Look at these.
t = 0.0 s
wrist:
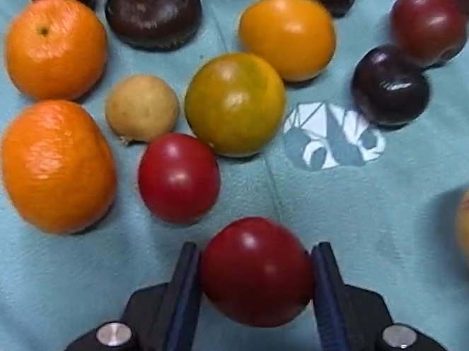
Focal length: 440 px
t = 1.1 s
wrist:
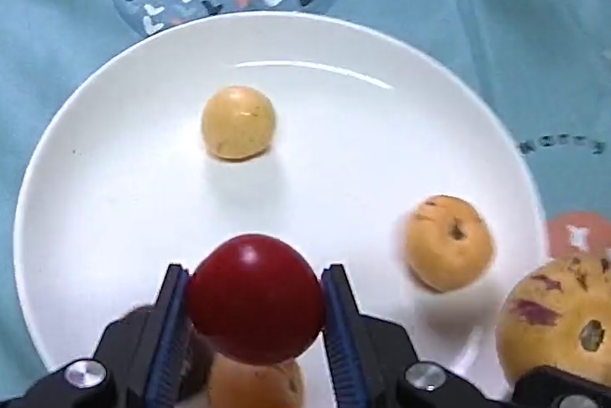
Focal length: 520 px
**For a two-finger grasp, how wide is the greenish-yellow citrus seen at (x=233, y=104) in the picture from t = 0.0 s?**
Something like 3.7 cm.

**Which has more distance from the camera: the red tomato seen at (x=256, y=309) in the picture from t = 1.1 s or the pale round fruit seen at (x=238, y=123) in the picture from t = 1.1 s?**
The pale round fruit is farther.

